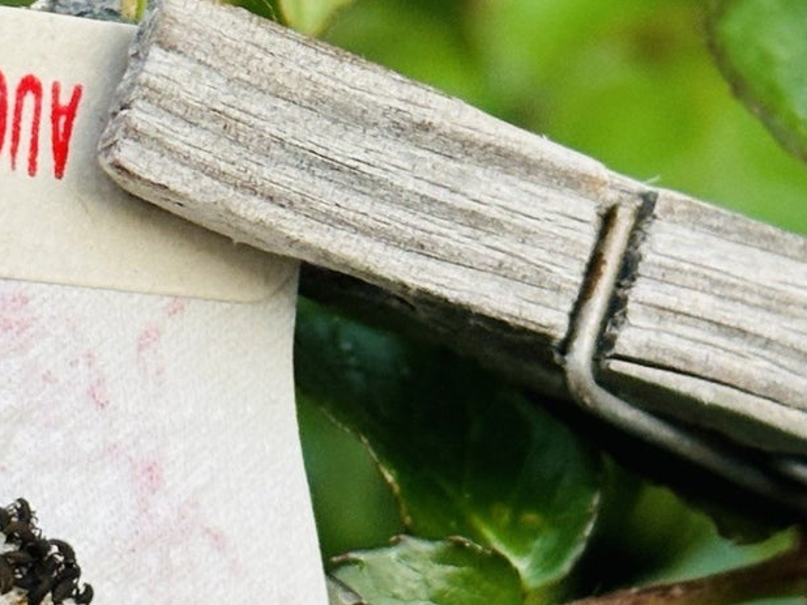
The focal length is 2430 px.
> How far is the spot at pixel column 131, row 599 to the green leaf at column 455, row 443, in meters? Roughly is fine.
~0.03m.
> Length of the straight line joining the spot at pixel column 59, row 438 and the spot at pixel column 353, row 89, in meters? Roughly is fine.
~0.02m.
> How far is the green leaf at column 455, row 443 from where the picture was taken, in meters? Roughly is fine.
~0.14m.
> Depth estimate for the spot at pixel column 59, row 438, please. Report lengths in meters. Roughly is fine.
~0.11m.
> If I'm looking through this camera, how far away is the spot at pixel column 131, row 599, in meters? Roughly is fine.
~0.11m.
